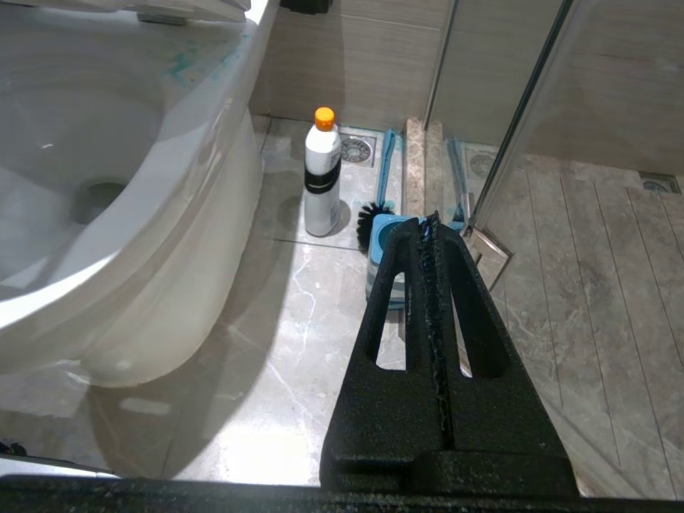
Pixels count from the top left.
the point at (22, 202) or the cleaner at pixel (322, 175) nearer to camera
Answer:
point at (22, 202)
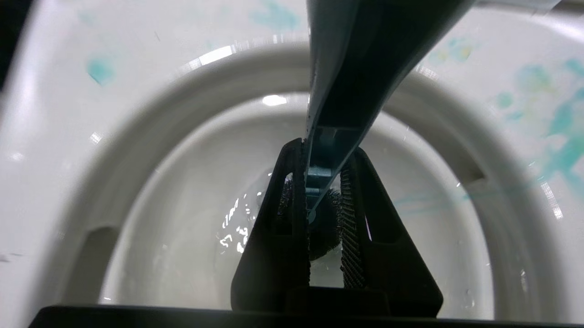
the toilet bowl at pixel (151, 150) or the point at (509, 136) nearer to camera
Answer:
point at (509, 136)
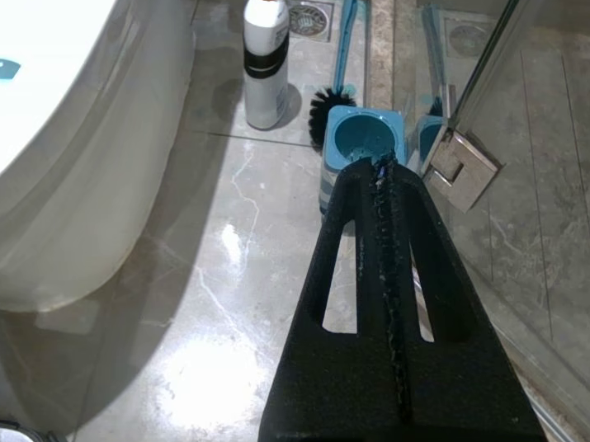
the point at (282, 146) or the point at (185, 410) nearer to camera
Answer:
point at (185, 410)
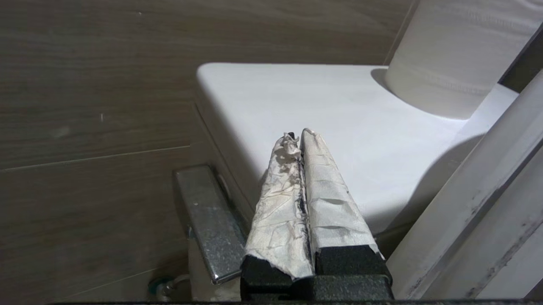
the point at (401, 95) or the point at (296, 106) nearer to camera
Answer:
point at (296, 106)
